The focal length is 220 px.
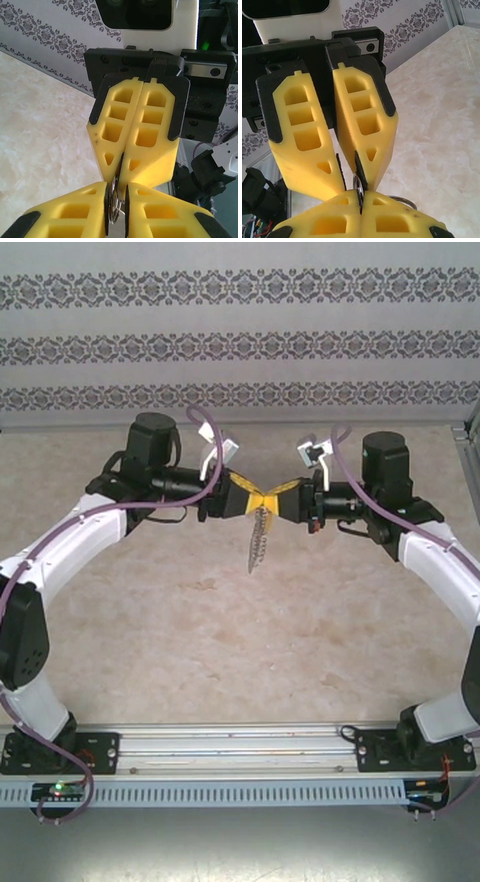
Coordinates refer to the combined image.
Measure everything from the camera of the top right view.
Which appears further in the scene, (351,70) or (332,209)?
(351,70)

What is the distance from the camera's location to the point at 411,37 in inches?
29.94

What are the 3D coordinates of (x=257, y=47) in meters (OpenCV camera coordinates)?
(-0.057, -0.040, 0.119)

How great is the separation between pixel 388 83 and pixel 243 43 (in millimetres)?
549

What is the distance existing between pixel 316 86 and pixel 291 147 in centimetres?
5.8

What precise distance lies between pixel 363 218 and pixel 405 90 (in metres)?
0.583

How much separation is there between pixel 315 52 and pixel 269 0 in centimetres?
3.4

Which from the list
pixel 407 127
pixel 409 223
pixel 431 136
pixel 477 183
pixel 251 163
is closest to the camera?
pixel 409 223

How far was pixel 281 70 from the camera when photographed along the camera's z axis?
0.112 metres

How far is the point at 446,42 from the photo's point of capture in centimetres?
68.8

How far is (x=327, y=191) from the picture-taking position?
91mm

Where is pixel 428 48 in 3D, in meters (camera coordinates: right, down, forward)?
(0.223, -0.233, 0.719)

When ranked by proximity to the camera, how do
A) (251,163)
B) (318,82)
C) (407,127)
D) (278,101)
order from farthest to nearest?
(251,163) → (407,127) → (318,82) → (278,101)

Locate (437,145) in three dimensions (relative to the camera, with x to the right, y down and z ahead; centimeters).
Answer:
(15.3, 5.3, 43.5)

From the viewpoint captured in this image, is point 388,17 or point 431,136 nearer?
point 431,136

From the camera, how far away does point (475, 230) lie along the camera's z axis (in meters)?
0.300

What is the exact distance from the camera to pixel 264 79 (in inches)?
4.17

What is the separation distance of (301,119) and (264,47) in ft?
0.163

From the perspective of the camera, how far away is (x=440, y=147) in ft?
1.402

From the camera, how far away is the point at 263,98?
100 mm

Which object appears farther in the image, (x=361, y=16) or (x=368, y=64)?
(x=361, y=16)

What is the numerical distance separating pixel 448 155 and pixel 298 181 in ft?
1.207

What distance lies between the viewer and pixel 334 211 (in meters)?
0.073
